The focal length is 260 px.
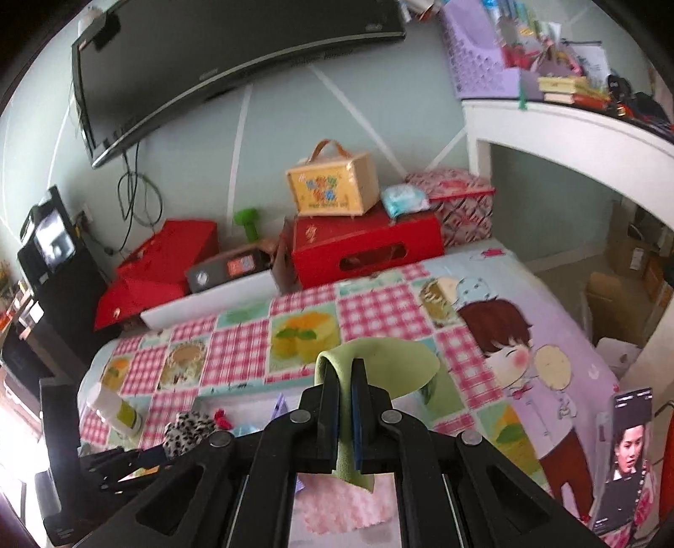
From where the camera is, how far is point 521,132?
362mm

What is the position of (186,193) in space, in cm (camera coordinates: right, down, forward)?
(-49.3, -32.9, 66.7)

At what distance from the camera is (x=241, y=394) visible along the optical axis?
311 mm

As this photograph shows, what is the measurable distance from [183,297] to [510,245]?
112.5cm

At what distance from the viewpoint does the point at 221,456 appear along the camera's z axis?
0.189ft

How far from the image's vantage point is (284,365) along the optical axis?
0.363 metres

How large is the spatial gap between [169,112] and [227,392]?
64.0 cm

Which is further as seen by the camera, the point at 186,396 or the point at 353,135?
the point at 353,135

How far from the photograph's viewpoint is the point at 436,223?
53.8cm

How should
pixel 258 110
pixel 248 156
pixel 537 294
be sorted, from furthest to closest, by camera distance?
1. pixel 248 156
2. pixel 258 110
3. pixel 537 294

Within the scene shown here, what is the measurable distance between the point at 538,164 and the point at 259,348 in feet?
3.538

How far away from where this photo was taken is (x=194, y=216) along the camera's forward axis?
71.6 centimetres

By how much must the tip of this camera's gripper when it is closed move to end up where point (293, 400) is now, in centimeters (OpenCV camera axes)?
(-6.3, 9.5, 18.1)

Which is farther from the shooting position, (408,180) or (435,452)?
(408,180)

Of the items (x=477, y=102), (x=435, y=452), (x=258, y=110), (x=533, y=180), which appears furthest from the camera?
(x=533, y=180)

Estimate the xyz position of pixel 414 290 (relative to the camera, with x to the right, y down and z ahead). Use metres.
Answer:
(0.121, -0.011, 0.420)

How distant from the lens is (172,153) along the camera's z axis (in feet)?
1.901

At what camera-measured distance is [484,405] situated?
24.2 centimetres

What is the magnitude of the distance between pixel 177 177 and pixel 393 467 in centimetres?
88.5

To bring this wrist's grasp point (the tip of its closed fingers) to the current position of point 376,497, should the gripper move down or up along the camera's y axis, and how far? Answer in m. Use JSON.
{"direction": "down", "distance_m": 0.145}

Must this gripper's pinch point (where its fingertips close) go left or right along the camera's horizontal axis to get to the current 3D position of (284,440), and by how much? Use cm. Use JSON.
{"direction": "left", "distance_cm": 1.8}

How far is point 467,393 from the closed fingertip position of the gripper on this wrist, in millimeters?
210

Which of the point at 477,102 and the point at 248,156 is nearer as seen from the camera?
the point at 477,102

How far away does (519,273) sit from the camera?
14.80 inches

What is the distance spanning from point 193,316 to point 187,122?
57.1cm

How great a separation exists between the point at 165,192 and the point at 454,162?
3.064 ft

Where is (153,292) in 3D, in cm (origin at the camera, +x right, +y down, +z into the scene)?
(-46.6, -1.3, 51.9)
